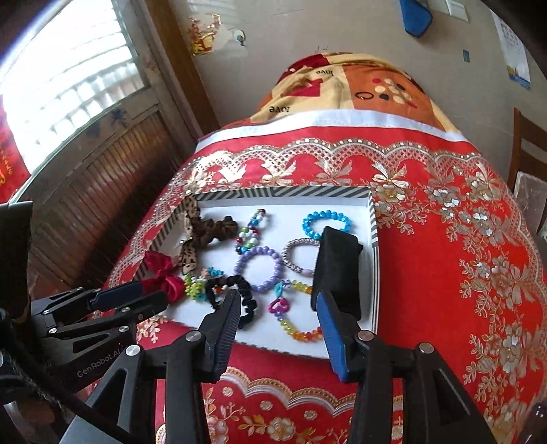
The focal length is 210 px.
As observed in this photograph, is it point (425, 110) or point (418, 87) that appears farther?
point (418, 87)

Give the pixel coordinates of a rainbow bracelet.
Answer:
[297, 328]

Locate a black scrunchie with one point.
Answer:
(243, 301)

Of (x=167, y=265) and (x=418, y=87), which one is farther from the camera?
(x=418, y=87)

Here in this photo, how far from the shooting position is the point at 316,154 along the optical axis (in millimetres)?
379

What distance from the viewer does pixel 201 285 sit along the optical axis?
0.261m

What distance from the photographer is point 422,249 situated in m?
0.228

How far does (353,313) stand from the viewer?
0.187 meters

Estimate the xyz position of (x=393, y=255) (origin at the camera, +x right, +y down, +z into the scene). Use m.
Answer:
(0.149, 0.016, 0.237)

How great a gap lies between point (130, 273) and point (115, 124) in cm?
44.1

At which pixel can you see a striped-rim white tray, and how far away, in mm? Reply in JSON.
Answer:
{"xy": [371, 219], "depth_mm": 250}

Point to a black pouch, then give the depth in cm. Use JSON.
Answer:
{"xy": [338, 269], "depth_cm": 20.4}

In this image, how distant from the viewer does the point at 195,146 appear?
746 mm

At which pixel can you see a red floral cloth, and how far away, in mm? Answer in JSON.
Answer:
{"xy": [444, 273], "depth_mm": 198}

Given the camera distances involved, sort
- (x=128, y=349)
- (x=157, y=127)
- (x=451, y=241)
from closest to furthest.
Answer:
(x=128, y=349) < (x=451, y=241) < (x=157, y=127)

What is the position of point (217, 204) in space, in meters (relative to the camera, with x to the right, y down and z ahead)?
(-0.106, -0.071, 0.374)

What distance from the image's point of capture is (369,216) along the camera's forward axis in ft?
0.899

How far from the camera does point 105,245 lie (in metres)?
0.447

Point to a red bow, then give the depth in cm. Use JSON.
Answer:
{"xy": [160, 277], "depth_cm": 27.4}

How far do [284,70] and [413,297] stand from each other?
0.768 metres

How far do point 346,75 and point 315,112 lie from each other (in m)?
0.249

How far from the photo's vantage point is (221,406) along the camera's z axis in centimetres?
17.0

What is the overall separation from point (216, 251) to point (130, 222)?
41.7 centimetres
